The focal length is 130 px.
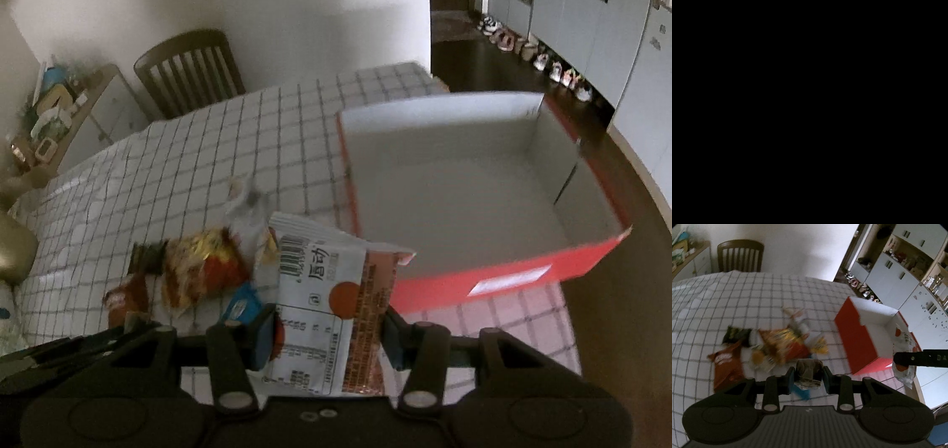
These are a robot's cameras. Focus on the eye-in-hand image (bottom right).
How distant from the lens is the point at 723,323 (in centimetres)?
30.7

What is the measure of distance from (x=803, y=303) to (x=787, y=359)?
0.795 ft

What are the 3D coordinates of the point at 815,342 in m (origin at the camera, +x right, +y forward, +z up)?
(0.016, 0.303, -0.008)

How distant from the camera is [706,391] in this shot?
0.199 meters

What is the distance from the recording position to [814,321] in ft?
1.333

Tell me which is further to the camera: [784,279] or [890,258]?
[890,258]

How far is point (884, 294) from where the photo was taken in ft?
6.157

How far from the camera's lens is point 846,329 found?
36.5 cm

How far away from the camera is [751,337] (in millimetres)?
311

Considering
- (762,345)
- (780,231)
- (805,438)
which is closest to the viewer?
(805,438)

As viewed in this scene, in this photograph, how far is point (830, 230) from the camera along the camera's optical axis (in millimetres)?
819

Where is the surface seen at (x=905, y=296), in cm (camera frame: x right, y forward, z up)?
(147.8, 147.2, 64.6)

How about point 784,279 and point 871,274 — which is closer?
point 784,279

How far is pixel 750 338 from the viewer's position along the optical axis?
295 mm

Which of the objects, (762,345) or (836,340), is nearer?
(762,345)

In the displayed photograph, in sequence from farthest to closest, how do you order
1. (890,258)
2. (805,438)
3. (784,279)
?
(890,258) > (784,279) > (805,438)

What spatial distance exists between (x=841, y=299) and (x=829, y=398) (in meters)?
0.408

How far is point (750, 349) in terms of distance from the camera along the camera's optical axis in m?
0.292

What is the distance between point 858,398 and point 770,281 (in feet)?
1.683

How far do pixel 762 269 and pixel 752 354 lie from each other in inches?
42.57

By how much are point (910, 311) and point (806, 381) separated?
6.674ft

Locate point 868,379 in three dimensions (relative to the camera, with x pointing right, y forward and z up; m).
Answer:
(0.046, 0.089, -0.032)

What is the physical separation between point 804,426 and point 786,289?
1.590ft
